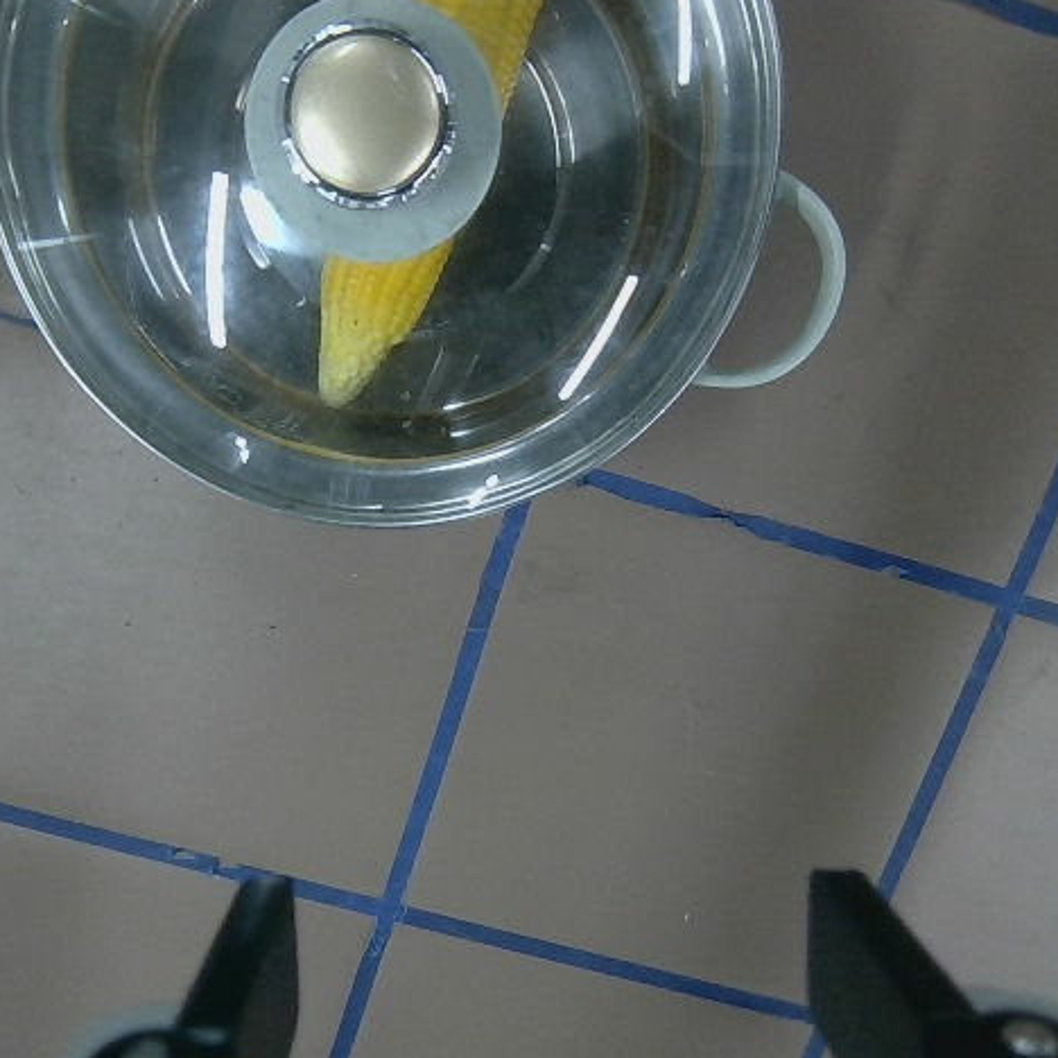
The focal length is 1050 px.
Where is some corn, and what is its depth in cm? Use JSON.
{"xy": [371, 304], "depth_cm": 37.1}
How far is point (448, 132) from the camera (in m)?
0.265
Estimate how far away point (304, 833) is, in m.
0.517
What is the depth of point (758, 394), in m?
0.471
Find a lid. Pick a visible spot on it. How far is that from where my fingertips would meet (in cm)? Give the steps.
Where the fingertips would meet: pixel (547, 914), depth ≈ 16.0 cm
Lid: pixel (387, 254), depth ≈ 29.5 cm
Forward = object depth − fingertip depth = 29.5 − 16.0 = 13.5 cm
Right of the fingertips ≈ -3.5 cm
Down from the fingertips ≈ -13.7 cm
Distance = √(forward² + right² + down²) = √(13.5² + (-3.5)² + (-13.7)²) = 19.5 cm
